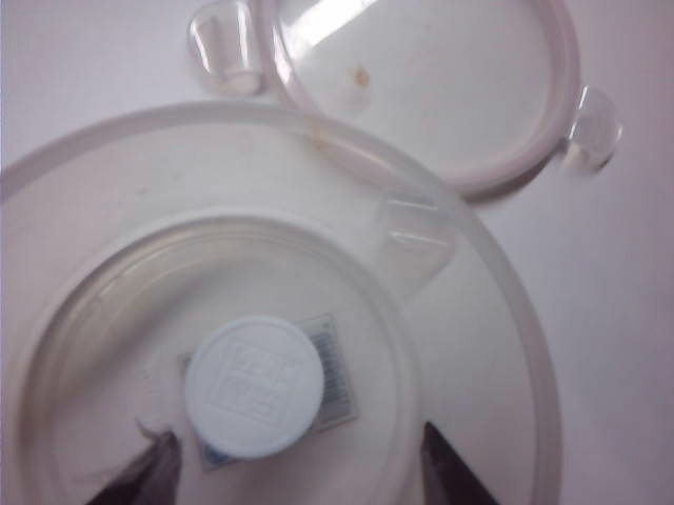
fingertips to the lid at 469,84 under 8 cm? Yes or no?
no

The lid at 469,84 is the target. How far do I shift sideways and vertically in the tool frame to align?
6.5 cm right; 4.0 cm up

